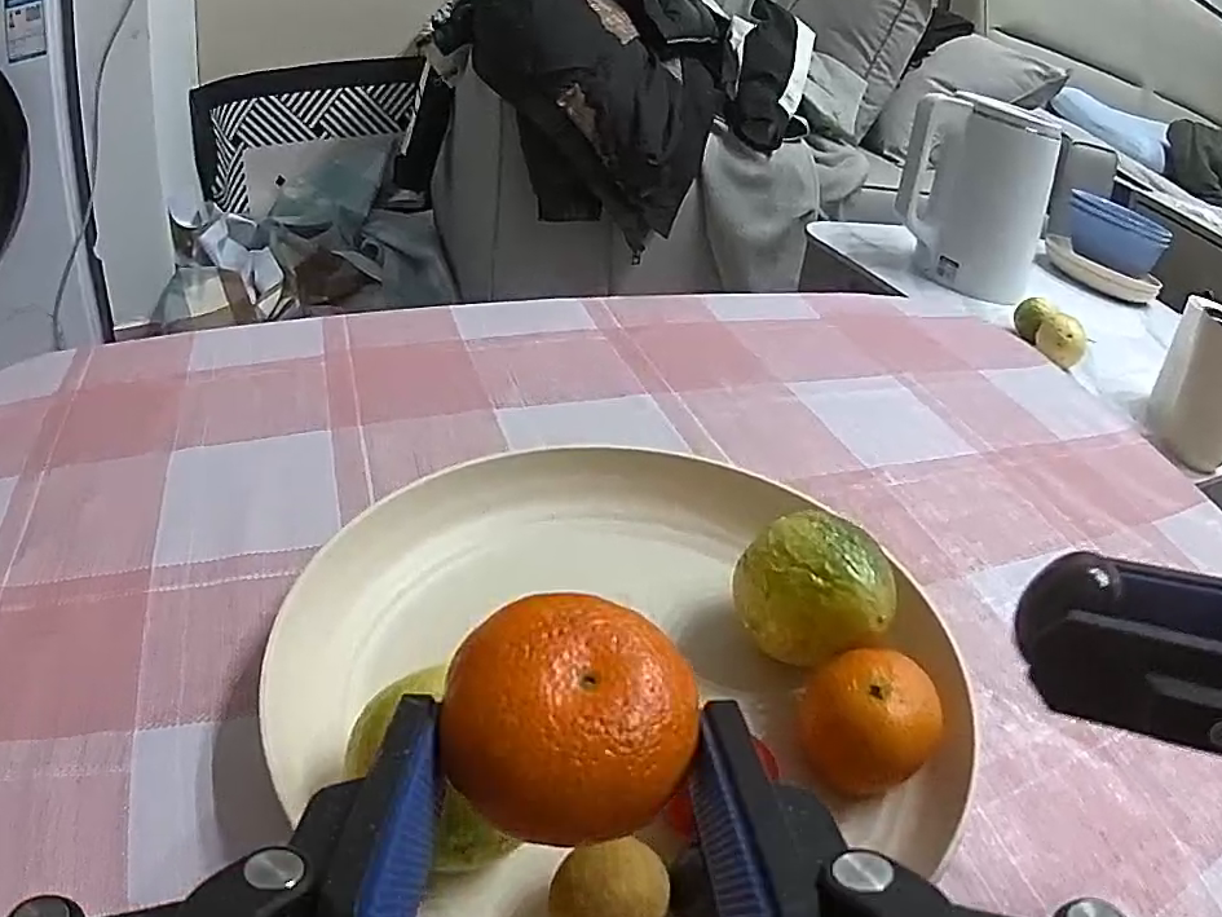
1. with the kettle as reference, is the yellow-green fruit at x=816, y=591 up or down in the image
down
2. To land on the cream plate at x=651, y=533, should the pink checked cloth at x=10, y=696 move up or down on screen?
up
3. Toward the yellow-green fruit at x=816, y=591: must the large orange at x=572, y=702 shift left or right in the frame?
right
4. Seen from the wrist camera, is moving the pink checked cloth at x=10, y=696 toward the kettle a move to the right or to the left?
right
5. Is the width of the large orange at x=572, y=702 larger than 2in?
no
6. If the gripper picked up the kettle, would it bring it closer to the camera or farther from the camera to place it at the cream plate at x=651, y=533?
closer
